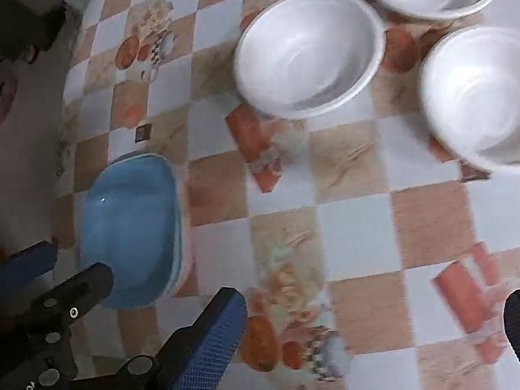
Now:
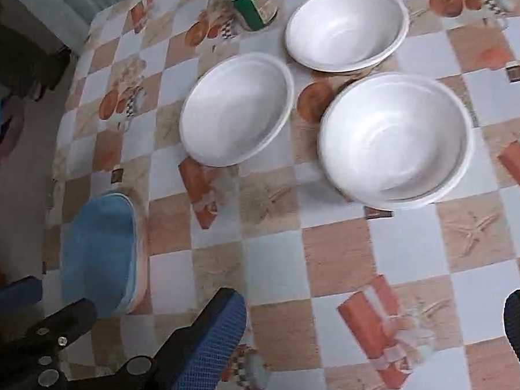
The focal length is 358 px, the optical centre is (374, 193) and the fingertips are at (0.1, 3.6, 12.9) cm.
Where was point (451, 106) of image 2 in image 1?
out of view
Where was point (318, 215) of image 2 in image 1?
[408, 177]
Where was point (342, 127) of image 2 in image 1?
[443, 78]
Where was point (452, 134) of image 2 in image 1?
out of view
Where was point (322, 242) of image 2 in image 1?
[413, 207]
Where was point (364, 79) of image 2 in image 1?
[461, 29]
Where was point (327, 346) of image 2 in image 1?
[420, 322]
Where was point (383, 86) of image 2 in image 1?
[485, 38]
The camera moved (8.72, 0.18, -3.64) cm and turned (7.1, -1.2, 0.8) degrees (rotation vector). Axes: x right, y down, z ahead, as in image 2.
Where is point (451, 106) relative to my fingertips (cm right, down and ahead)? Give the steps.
In image 1: out of view, so can't triangulate
Depth: about 30.7 cm
Right of the camera: about 6.9 cm
Down from the camera: about -7.8 cm
Offset = (right, down, depth) - fingertips = (6.9, -7.8, 30.7) - (0.1, 3.6, 12.9) = (6.8, -11.4, 17.8) cm
Would closing now pinch that exact spot? no
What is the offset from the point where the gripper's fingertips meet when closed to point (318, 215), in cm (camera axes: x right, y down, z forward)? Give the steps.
In image 1: (408, 177)
Lens distortion: small
Without the rotation = (408, 177) rotated by (-7.1, 1.2, -0.8) degrees = (416, 221)
Disparity in x = 416 - 318 = 98 px
Pixels from centre = 416 - 374 = 42 px
Depth = (focal length * move right - pixels from centre * move ahead) / disparity = (358 * 8.72 - 42 * (-3.64)) / 98 = (3121.76 - (-152.88)) / 98 = 3274.64 / 98 = 33.4 cm
Right of the camera = (x - centre x) * depth / focal length = (318 - 374) * 33.4 / 358 = -5.2 cm
Down from the camera = (y - centre y) * depth / focal length = (215 - 193) * 33.4 / 358 = 2.1 cm
Offset = (right, down, depth) - fingertips = (-5.2, 2.1, 33.4) - (0.1, 3.6, 12.9) = (-5.3, -1.5, 20.5) cm
Would closing now pinch that exact spot? no
